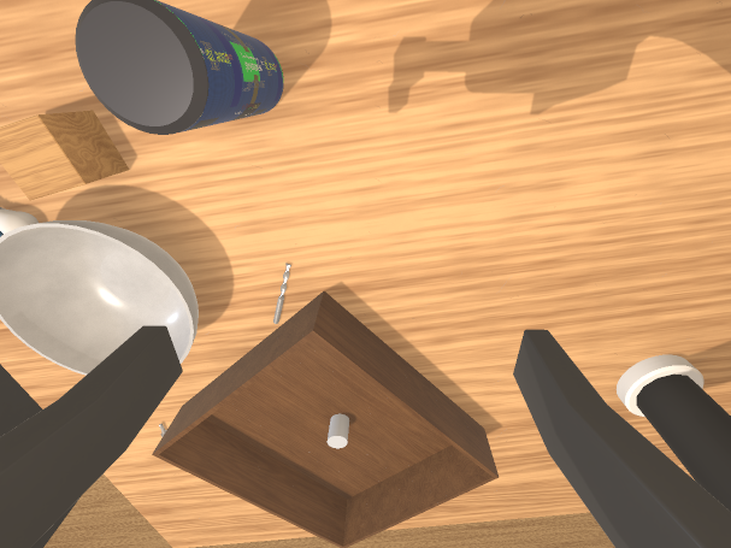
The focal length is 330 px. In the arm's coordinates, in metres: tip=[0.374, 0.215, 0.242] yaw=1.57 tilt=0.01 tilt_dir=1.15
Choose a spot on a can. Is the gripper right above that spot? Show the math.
Can: at (171, 65)
Spot straight below the gripper: (370, 172)
Gap right in the picture ≈ -0.078 m
Gap up in the picture ≈ 0.074 m
Picture right, in the arm's axes = (cos(yaw), sin(yaw)) = (cos(1.57), sin(1.57)) = (0.001, 1.000)
Picture up, in the arm's axes = (-sin(yaw), cos(yaw)) = (-1.000, 0.001)
Move = gap right × picture right + gap up × picture up = -0.078 × (0.001, 1.000) + 0.074 × (-1.000, 0.001) = (-0.074, -0.078) m
New position = tip + move = (0.374, 0.215) + (-0.074, -0.078) = (0.300, 0.137) m
Length of the move = √((-0.074)² + (-0.078)²) = 0.108 m
Lined up (within 0.02 m)? 0.108 ≥ 0.02, so no
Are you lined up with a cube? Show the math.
Cube: at (58, 152)
Spot straight below the gripper: (370, 172)
Gap right in the picture ≈ -0.219 m
Gap up in the picture ≈ 0.024 m
Picture right, in the arm's axes = (cos(yaw), sin(yaw)) = (cos(1.57), sin(1.57)) = (0.001, 1.000)
Picture up, in the arm's axes = (-sin(yaw), cos(yaw)) = (-1.000, 0.001)
Move = gap right × picture right + gap up × picture up = -0.219 × (0.001, 1.000) + 0.024 × (-1.000, 0.001) = (-0.024, -0.219) m
New position = tip + move = (0.374, 0.215) + (-0.024, -0.219) = (0.350, -0.004) m
Length of the move = √((-0.024)² + (-0.219)²) = 0.220 m
Lined up (within 0.02 m)? 0.220 ≥ 0.02, so no
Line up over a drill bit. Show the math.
Drill bit: at (282, 295)
Spot straight below the gripper: (370, 172)
Gap right in the picture ≈ -0.093 m
Gap up in the picture ≈ -0.127 m
Picture right, in the arm's axes = (cos(yaw), sin(yaw)) = (cos(1.57), sin(1.57)) = (0.001, 1.000)
Picture up, in the arm's axes = (-sin(yaw), cos(yaw)) = (-1.000, 0.001)
Move = gap right × picture right + gap up × picture up = -0.093 × (0.001, 1.000) + (-0.127) × (-1.000, 0.001) = (0.127, -0.093) m
New position = tip + move = (0.374, 0.215) + (0.127, -0.093) = (0.501, 0.122) m
Length of the move = √(0.127² + (-0.093)²) = 0.157 m
Lined up before the move (within 0.02 m)? 0.157 ≥ 0.02, so no
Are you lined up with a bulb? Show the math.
Bulb: at (15, 219)
Spot straight below the gripper: (370, 172)
Gap right in the picture ≈ -0.310 m
Gap up in the picture ≈ -0.038 m
Picture right, in the arm's axes = (cos(yaw), sin(yaw)) = (cos(1.57), sin(1.57)) = (0.001, 1.000)
Picture up, in the arm's axes = (-sin(yaw), cos(yaw)) = (-1.000, 0.001)
Move = gap right × picture right + gap up × picture up = -0.310 × (0.001, 1.000) + (-0.038) × (-1.000, 0.001) = (0.038, -0.310) m
New position = tip + move = (0.374, 0.215) + (0.038, -0.310) = (0.412, -0.095) m
Length of the move = √(0.038² + (-0.310)²) = 0.312 m
Lined up (within 0.02 m)? 0.312 ≥ 0.02, so no
